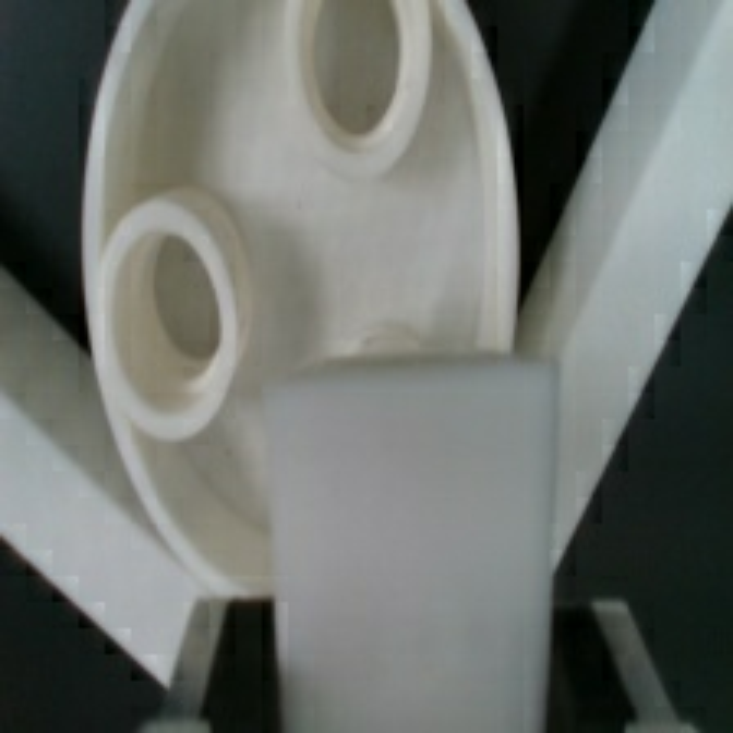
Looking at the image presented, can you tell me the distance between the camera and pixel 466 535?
0.218ft

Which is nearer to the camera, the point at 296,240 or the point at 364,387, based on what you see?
the point at 364,387

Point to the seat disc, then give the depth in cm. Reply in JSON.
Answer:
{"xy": [253, 394], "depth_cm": 14.2}

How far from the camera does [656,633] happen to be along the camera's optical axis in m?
0.169

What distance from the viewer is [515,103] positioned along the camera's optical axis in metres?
0.140

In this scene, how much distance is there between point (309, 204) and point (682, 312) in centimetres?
10.9

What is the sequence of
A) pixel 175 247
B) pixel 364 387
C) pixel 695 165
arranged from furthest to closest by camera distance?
pixel 175 247
pixel 695 165
pixel 364 387

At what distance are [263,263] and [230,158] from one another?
17 millimetres

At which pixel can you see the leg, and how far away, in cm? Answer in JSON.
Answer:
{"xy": [410, 525], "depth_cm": 6.6}

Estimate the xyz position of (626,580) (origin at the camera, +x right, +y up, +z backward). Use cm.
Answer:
(8.1, -4.0, -16.5)

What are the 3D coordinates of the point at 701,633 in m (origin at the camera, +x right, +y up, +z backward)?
(0.108, -0.050, -0.169)

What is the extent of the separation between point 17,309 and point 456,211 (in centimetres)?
11.6

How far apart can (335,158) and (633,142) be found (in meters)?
0.069

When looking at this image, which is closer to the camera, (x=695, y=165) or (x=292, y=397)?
(x=292, y=397)

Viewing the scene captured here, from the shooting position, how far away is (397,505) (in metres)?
0.066

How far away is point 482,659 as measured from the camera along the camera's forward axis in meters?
0.068

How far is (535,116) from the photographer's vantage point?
141 mm

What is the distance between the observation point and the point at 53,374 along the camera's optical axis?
13.2 centimetres

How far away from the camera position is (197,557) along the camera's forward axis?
0.416ft
